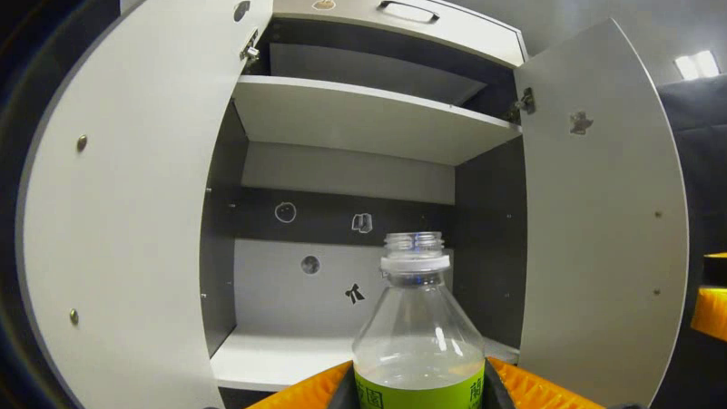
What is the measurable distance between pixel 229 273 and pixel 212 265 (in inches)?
4.87

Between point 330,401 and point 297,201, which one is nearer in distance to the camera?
point 330,401

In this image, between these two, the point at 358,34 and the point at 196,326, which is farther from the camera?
the point at 358,34

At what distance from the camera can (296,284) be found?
57.4cm

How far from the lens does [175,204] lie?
9.05 inches

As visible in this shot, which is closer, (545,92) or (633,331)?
(633,331)

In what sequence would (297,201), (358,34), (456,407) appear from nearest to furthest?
(456,407) → (358,34) → (297,201)

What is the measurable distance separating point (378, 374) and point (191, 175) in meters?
0.270

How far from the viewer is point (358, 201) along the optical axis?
2.056 feet

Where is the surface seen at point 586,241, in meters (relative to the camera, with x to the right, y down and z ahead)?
(0.281, 0.050, 0.286)

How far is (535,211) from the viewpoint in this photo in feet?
1.284

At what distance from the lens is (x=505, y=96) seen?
492 mm

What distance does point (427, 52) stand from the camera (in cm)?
47.4

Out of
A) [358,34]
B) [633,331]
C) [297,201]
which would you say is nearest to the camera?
[633,331]

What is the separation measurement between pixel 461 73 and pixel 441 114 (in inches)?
7.22

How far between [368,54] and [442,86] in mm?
198

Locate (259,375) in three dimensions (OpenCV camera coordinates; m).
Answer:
(-0.157, 0.256, 0.315)

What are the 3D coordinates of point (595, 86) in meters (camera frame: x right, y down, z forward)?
(0.305, -0.199, 0.274)

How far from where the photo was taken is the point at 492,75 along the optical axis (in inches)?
19.95

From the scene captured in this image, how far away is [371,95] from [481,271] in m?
0.424

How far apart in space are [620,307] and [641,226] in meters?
0.113

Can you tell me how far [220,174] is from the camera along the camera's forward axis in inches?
16.68

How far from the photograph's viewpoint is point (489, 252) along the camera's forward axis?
510mm
